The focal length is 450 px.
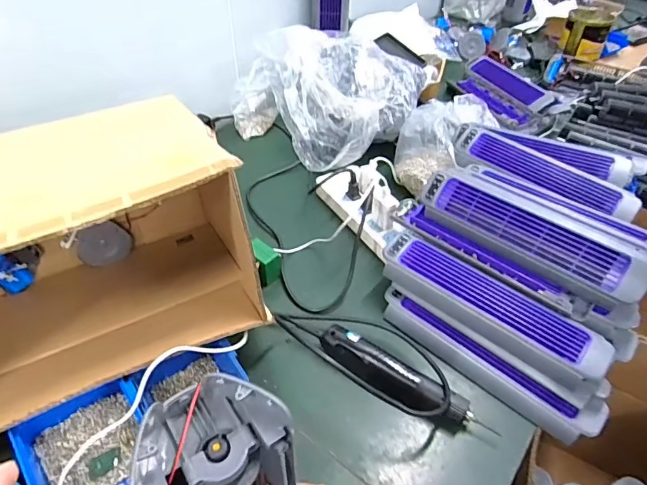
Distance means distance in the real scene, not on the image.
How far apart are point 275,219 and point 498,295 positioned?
40.9 cm

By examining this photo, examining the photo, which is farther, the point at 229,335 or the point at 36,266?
the point at 36,266

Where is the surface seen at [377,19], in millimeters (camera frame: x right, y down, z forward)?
(141, -584, 1177)

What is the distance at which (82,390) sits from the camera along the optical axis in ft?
1.591

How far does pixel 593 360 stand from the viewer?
20.77 inches

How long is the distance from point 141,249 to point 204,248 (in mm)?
103

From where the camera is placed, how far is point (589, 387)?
1.732 feet

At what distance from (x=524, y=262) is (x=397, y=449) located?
0.972 ft

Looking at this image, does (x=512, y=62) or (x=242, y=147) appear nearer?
(x=242, y=147)

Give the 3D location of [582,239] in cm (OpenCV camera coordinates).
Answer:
(32.6, -0.4, 56.7)

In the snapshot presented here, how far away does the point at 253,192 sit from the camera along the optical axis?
85.0 cm

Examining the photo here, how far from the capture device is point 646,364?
1024mm

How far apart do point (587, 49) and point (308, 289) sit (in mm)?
1156

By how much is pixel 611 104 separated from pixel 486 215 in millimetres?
577

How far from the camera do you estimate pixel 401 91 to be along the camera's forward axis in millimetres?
921

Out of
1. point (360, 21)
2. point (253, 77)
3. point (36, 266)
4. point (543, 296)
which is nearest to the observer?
point (543, 296)

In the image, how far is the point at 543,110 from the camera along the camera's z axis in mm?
1032

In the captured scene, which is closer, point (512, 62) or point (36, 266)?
point (36, 266)

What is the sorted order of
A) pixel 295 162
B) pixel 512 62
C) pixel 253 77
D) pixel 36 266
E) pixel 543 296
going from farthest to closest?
pixel 512 62 > pixel 253 77 > pixel 295 162 > pixel 36 266 > pixel 543 296

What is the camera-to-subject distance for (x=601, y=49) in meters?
1.294

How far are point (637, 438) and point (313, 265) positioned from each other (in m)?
0.988

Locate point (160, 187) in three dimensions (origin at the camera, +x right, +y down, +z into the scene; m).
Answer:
(-0.154, -0.052, 0.427)

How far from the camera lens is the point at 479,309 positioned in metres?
0.592
